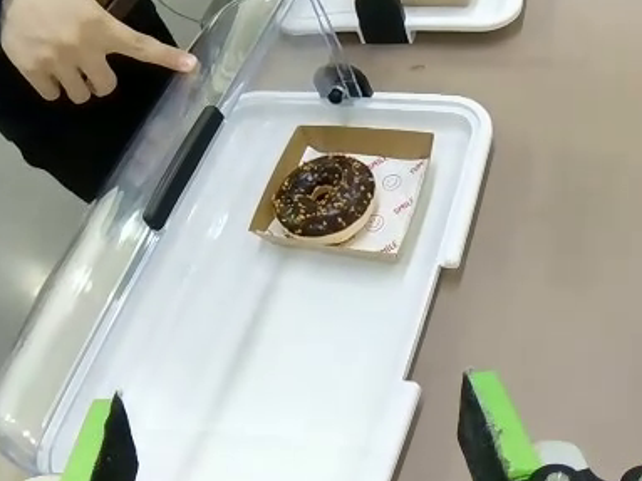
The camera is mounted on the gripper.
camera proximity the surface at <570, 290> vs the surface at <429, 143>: the surface at <570, 290>
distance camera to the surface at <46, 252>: 81 in
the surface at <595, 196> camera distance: 19 in
